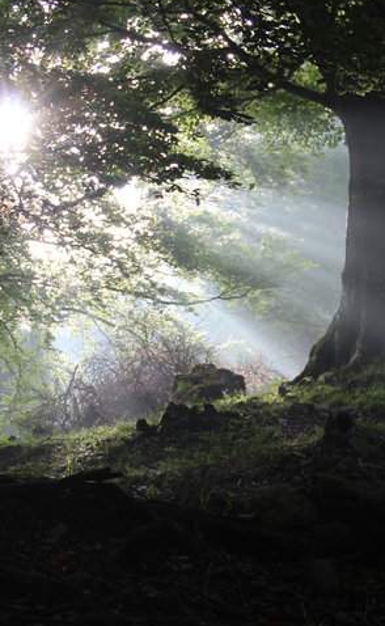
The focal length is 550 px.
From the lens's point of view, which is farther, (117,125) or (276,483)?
(117,125)

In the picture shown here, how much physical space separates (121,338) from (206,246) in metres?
4.56

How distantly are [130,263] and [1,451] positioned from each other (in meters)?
8.63

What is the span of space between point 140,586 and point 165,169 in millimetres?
5372

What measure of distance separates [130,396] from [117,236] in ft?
16.2

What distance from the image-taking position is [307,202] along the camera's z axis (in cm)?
3913

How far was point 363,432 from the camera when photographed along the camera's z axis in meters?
6.61

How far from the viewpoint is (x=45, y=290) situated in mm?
17836

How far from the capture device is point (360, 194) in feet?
33.1

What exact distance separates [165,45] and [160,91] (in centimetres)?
139

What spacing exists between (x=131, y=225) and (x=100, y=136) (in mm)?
9550

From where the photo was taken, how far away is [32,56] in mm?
8244

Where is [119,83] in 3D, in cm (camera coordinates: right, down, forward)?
(-106, -336, 807)

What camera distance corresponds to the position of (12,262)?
16.6 meters

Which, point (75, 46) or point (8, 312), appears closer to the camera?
point (75, 46)

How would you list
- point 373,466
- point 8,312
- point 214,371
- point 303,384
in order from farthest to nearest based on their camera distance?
point 8,312
point 214,371
point 303,384
point 373,466

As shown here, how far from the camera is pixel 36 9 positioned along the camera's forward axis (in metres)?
7.97

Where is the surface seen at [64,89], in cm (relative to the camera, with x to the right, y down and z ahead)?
(-179, -312, 771)

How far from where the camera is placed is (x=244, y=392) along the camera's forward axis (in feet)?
37.6

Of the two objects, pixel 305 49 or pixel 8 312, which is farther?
pixel 8 312

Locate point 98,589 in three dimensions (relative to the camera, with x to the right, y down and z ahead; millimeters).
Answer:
(-581, 1718, 3340)

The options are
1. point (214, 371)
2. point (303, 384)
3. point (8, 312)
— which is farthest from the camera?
point (8, 312)

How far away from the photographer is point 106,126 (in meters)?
7.56
